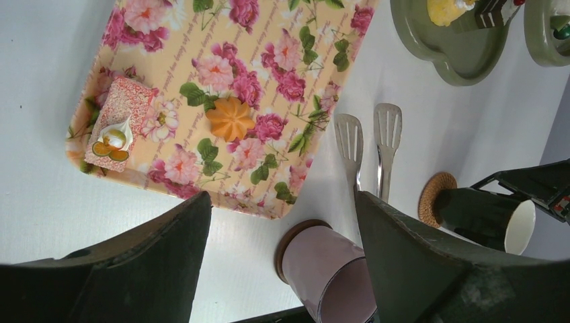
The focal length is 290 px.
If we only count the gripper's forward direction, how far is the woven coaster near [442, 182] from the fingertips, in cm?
Looks like 19.2 cm.
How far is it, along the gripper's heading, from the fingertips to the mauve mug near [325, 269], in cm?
1.5 cm from the fingertips.
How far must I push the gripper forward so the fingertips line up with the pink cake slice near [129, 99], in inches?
Looks like 3.2 in.
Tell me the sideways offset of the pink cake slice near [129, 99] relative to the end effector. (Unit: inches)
For the pink cake slice near [129, 99]: 4.3 in to the left.
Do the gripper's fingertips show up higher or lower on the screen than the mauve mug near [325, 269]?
The gripper's fingertips are higher in the frame.
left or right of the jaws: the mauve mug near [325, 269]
Right for the mauve mug near [325, 269].
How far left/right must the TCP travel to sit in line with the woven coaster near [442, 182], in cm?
Estimate: 25.7 cm to the right.
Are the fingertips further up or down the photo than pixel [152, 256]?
The fingertips are further up in the photo.
